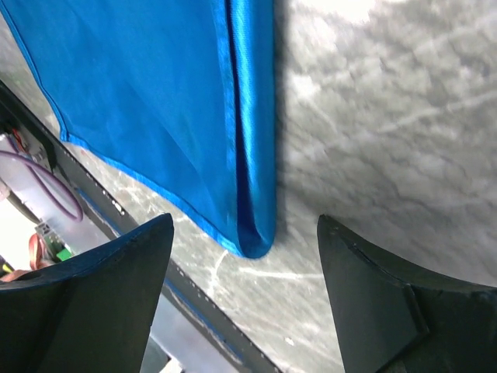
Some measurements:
### Relative to the gripper, how far over to the left or right is the cloth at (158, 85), in centimeters? Round it.
Just about 5cm to the left.

### How far to go forward till I'm level with the cloth, in centimeters? Round it.
Approx. 6cm.

